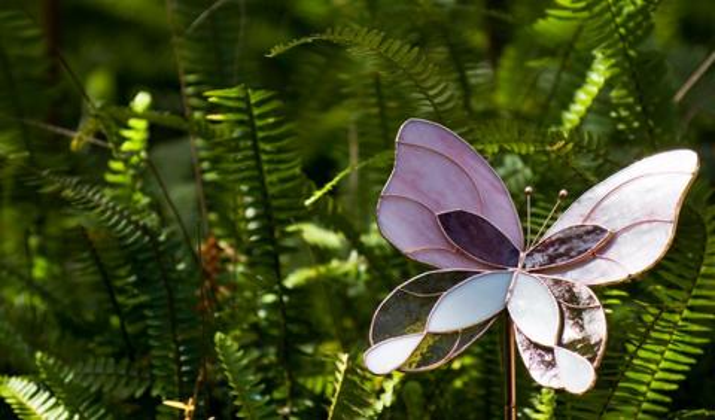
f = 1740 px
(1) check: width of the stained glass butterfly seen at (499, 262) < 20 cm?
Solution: Yes.
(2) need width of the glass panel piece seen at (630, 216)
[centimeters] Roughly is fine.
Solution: 5
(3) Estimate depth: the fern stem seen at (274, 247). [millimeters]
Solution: 1056
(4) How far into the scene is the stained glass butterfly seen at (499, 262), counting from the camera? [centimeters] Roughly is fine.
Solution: 87
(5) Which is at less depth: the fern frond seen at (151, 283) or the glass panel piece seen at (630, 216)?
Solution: glass panel piece
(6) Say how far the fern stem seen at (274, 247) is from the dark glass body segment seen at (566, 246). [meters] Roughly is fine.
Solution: 0.24
